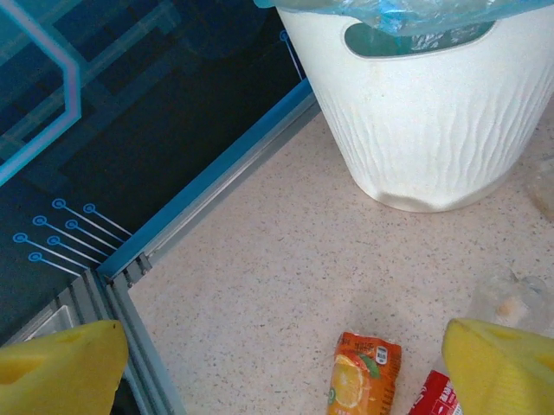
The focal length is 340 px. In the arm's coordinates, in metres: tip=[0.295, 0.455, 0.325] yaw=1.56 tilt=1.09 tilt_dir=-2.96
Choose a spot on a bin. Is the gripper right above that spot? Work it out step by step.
Bin: pixel (433, 122)
Spot straight below the gripper: (383, 405)
Gap right in the image ≈ 0.083 m
Gap up in the image ≈ 0.180 m
Image right, in the arm's axes = (cos(yaw), sin(yaw)) = (cos(1.56), sin(1.56)) = (0.011, 1.000)
Image up, in the arm's axes = (-sin(yaw), cos(yaw)) = (-1.000, 0.011)
Move = gap right × image right + gap up × image up = 0.083 × (0.011, 1.000) + 0.180 × (-1.000, 0.011) = (-0.179, 0.085) m
Goal = tip + move = (0.295, 0.455) + (-0.179, 0.085) = (0.116, 0.540) m
Length of the move = √((-0.179)² + 0.085²) = 0.198 m
Lined up (within 0.02 m)? 0.198 ≥ 0.02, so no
